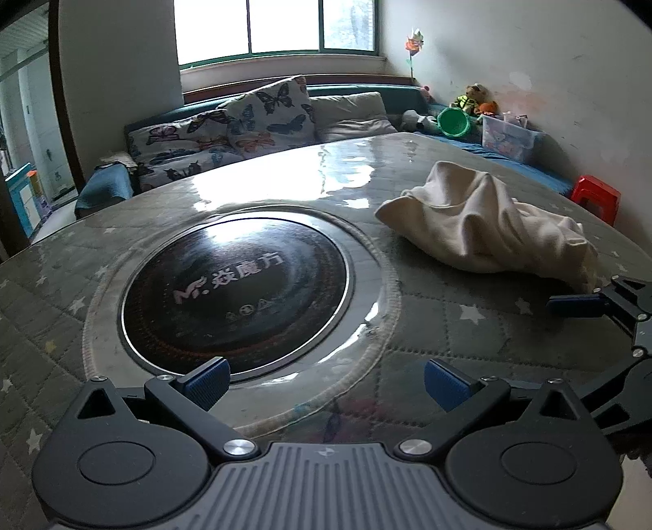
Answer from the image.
Pick the farther one: the plastic bin at (509, 137) or the round black induction cooktop at (234, 294). Answer: the plastic bin
Estimate how far from the lens the crumpled cream garment at (485, 222) is. Roughly is fine. Answer: about 26 cm
Between the plastic bin at (509, 137) and the round black induction cooktop at (234, 294), what's the distance? Roughly is fine. Answer: about 211 cm
Camera distance of the surface at (363, 162)? Roughly is fine. Answer: about 52 cm
So how far away from us is the surface at (285, 179) in this picture? Roughly is fine. Answer: about 46 cm
how far away is the surface at (310, 307) from the camera in this shot
Roughly is fine. Answer: about 25 cm
Tell me if the surface at (502, 60) is nearer to the camera than 100 cm. Return a boolean. Answer: false
